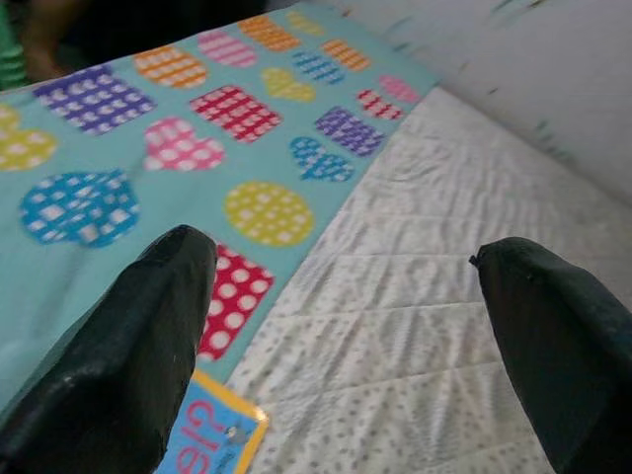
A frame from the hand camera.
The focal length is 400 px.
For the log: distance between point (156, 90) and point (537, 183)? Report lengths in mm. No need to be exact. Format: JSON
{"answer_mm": 965}
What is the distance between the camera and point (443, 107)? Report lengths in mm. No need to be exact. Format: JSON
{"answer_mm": 1180}
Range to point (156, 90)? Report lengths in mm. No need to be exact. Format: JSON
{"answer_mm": 696}
